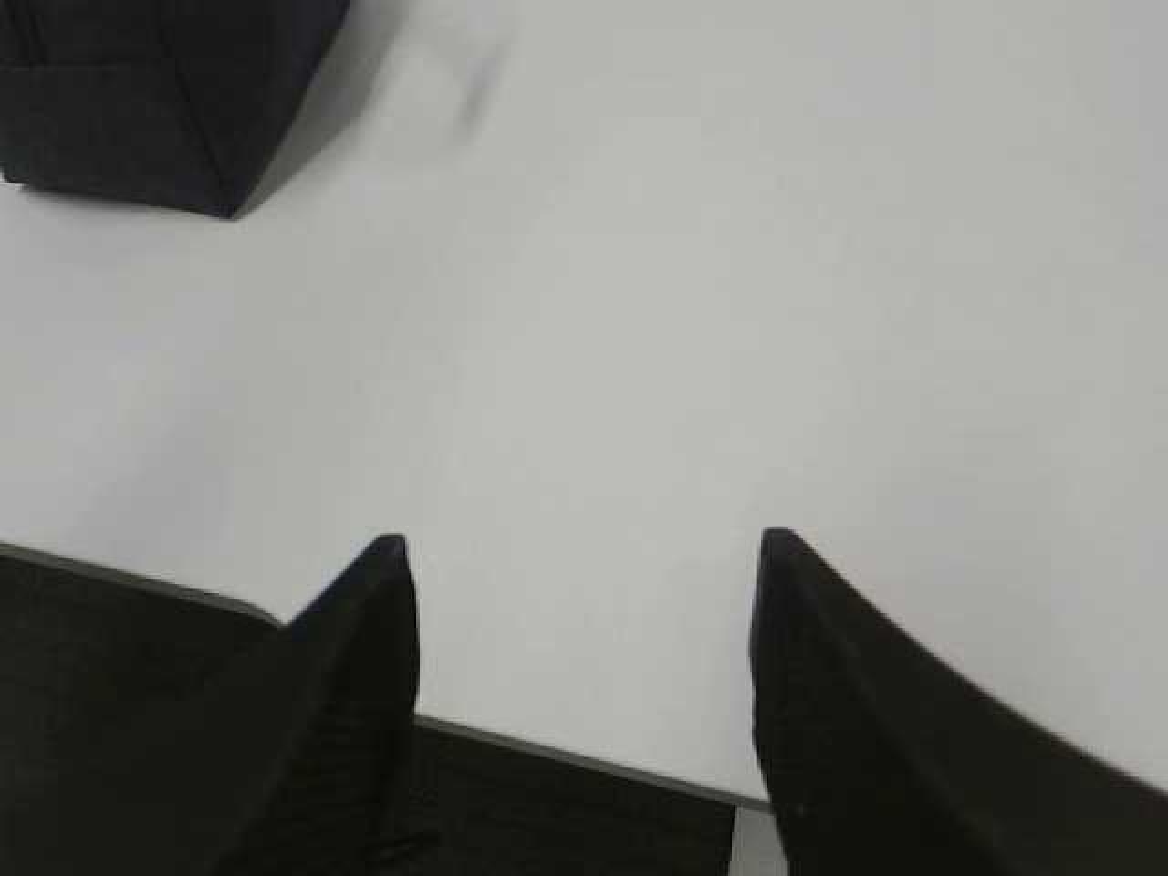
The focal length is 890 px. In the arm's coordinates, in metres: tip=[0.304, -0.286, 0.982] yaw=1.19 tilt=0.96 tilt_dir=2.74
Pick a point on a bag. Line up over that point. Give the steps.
Bag: pixel (166, 93)
Where the gripper would land: (549, 807)
Offset right in the picture ~ -0.167 m
Offset up in the picture ~ 0.275 m
Picture right, in the arm's axes = (cos(yaw), sin(yaw)) = (cos(1.19), sin(1.19)) = (0.372, 0.928)
Picture up, in the arm's axes = (-sin(yaw), cos(yaw)) = (-0.928, 0.372)
Move = offset right * picture right + offset up * picture up = -0.167 * (0.372, 0.928) + 0.275 * (-0.928, 0.372) = (-0.317, -0.053) m
Target = tip + move = (0.304, -0.286) + (-0.317, -0.053) = (-0.013, -0.339) m
Length of the move = sqrt((-0.317)**2 + (-0.053)**2) = 0.321 m
Lined up already (within 0.02 m)? 0.321 >= 0.02, so no
